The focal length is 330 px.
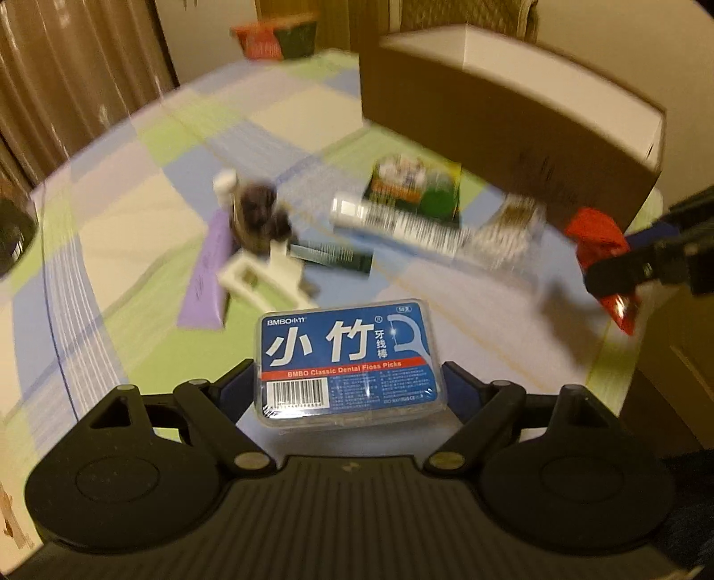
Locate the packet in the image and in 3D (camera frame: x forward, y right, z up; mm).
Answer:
(596,234), at (135, 126, 26)

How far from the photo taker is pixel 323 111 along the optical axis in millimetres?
428

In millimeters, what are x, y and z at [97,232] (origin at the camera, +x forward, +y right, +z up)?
(327, -317, 66)

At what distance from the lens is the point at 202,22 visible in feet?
2.448

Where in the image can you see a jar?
[419,188]

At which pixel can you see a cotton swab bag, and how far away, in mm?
[512,232], 238 mm

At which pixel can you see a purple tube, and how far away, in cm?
[203,280], 25.8 cm

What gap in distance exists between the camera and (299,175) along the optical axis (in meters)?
0.347

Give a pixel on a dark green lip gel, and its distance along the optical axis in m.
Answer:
[332,256], 0.269 m

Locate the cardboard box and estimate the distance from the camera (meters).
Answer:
(491, 120), 0.263 meters

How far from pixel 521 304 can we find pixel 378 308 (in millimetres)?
153

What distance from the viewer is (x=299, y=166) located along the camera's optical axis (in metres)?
0.356

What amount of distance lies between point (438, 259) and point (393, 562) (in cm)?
25.2

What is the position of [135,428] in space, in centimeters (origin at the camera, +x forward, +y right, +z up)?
(6.1, -5.1, -3.4)

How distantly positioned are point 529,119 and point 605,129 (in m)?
0.254

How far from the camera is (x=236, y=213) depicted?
0.833ft

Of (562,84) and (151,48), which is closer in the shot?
(562,84)

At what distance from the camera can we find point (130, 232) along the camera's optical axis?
320 mm

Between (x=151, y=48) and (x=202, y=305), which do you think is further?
(x=151, y=48)

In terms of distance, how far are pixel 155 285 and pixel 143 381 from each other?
0.311 ft

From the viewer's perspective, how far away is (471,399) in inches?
4.32

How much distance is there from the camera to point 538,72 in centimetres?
36.3
